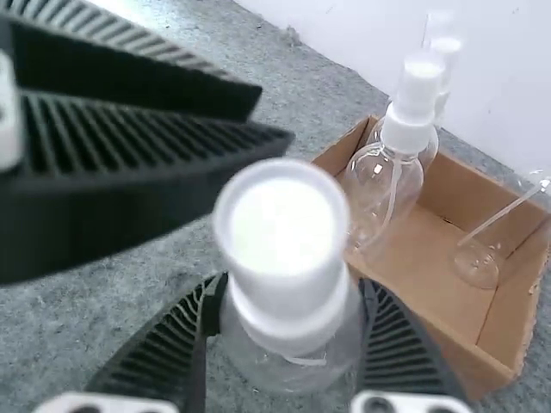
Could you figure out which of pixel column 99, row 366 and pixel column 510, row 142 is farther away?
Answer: pixel column 510, row 142
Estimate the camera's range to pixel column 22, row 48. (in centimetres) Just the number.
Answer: 8.6
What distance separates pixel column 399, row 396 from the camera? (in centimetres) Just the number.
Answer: 7.8
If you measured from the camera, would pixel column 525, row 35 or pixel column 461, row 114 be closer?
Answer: pixel column 525, row 35
